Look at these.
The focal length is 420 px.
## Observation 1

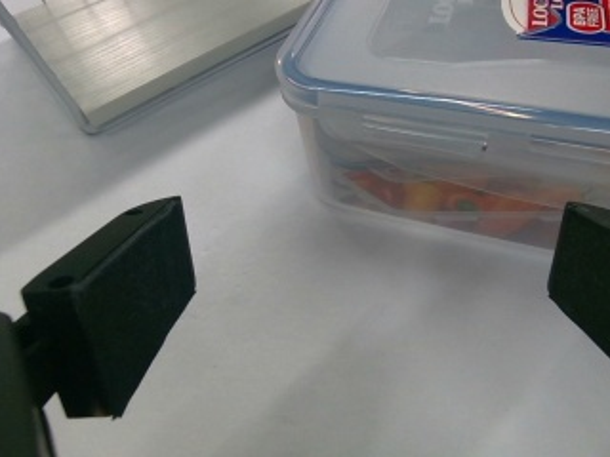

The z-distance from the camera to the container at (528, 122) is one hundred ten millimetres.
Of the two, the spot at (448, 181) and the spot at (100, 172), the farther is the spot at (100, 172).
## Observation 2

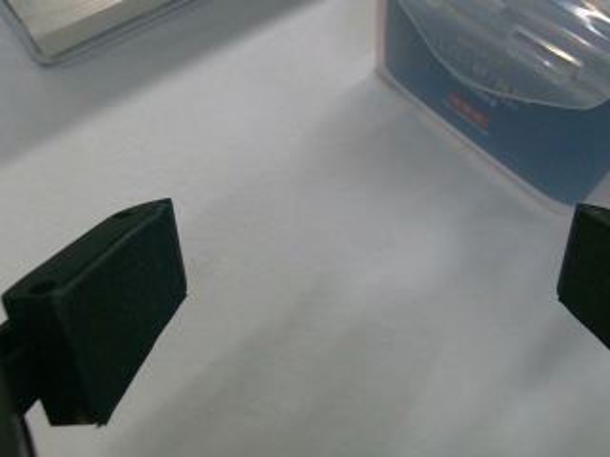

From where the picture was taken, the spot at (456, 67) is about one hundred twenty-seven millimetres away.
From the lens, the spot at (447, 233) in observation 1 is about one hundred sixty-seven millimetres away.
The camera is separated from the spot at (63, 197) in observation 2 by one hundred sixty-seven millimetres.
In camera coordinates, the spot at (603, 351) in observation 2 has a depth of one hundred fourteen millimetres.
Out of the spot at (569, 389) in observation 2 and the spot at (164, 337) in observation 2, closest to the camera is the spot at (569, 389) in observation 2.
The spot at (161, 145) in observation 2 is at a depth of one hundred seventy-four millimetres.
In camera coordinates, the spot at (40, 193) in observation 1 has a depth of two hundred sixteen millimetres.
